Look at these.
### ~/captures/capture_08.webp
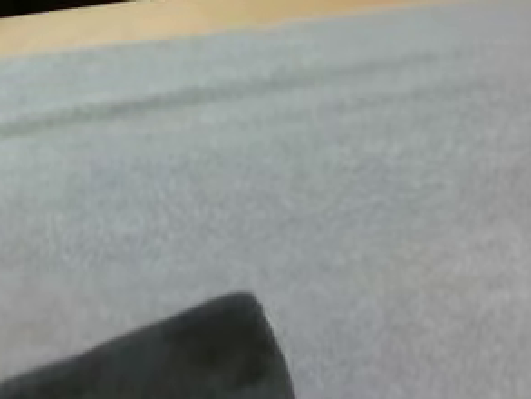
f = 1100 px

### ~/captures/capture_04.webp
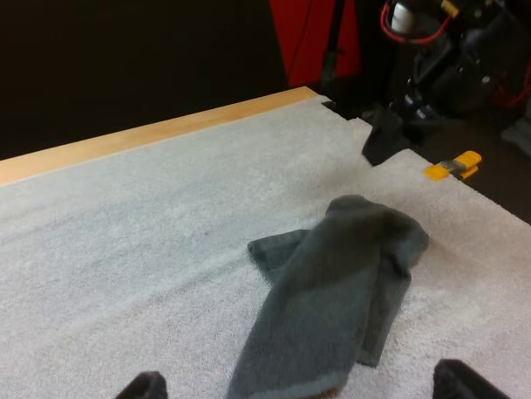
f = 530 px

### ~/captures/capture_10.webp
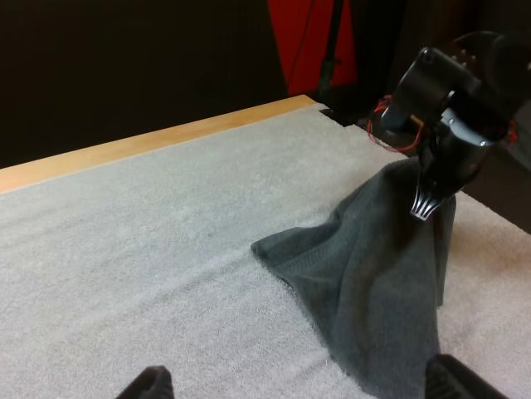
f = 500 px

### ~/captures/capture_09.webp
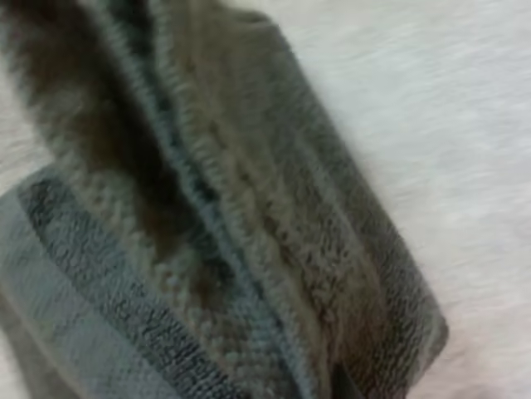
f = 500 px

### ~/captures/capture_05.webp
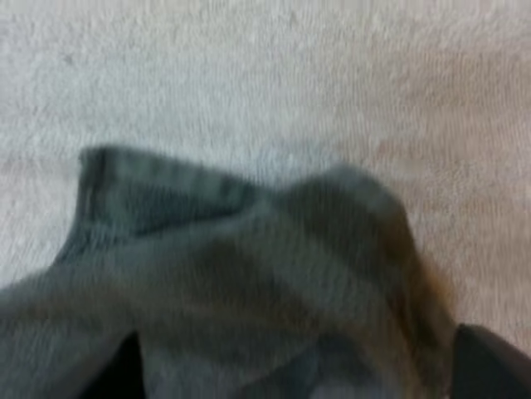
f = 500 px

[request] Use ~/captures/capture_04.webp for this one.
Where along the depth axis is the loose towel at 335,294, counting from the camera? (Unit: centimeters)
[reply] ~54.1 cm
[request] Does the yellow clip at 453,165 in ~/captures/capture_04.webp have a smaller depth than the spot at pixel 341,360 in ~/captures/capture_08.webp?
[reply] No
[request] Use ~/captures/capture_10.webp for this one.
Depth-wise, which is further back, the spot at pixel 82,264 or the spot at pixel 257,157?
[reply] The spot at pixel 257,157
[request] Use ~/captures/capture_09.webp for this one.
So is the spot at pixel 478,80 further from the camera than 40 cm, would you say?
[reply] No
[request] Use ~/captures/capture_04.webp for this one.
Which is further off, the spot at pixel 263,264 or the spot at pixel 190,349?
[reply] The spot at pixel 263,264
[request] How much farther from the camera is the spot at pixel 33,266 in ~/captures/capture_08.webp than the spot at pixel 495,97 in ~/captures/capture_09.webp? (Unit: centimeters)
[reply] 35.7 cm
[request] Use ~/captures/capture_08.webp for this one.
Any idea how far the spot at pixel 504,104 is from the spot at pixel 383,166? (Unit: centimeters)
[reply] ~8.9 cm
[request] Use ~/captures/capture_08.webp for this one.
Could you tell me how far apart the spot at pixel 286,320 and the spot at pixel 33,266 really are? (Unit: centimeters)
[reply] ~13.0 cm
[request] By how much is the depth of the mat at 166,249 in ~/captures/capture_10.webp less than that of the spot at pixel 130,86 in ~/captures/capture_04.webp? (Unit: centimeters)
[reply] 49.2 cm
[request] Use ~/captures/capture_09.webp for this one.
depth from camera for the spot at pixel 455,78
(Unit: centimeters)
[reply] ~18.2 cm
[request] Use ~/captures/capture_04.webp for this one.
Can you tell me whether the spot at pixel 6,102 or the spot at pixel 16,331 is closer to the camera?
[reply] The spot at pixel 16,331
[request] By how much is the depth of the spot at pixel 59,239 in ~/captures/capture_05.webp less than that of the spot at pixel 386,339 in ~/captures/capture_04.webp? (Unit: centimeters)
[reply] 25.3 cm
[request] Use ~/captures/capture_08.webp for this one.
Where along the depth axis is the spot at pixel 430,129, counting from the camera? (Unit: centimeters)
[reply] ~61.4 cm
